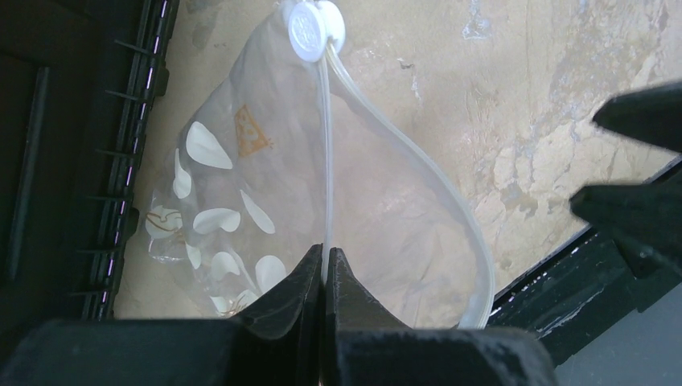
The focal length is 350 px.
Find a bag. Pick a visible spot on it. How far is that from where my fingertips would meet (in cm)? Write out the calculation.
Where the fingertips would meet: pixel (328, 252), depth ≈ 14.8 cm
Bag: pixel (297, 173), depth ≈ 31.9 cm
Forward = object depth - fingertip depth = 31.9 - 14.8 = 17.1 cm
Right of the fingertips ≈ -3.7 cm
Down from the fingertips ≈ -4.4 cm
Distance = sqrt(forward^2 + right^2 + down^2) = sqrt(17.1^2 + (-3.7)^2 + (-4.4)^2) = 18.0 cm
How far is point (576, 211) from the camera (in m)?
0.099
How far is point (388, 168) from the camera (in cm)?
35.0
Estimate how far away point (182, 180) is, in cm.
30.3
